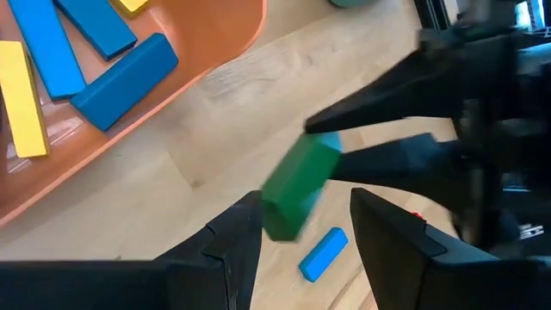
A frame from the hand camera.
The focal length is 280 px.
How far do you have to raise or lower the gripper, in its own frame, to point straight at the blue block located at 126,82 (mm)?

up: 37 mm

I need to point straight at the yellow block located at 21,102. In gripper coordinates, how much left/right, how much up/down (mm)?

left: 177 mm, up: 28 mm

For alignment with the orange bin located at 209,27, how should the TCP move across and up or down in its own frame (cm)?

left: 6.5 cm, up: 7.8 cm

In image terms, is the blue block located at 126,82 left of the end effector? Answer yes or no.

yes

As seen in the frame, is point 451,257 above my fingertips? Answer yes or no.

no

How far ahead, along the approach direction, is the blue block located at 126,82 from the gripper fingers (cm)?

12.8 cm

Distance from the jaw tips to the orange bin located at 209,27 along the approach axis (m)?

0.146 m

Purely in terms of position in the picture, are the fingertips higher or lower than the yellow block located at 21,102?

lower

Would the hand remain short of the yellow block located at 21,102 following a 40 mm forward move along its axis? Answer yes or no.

yes

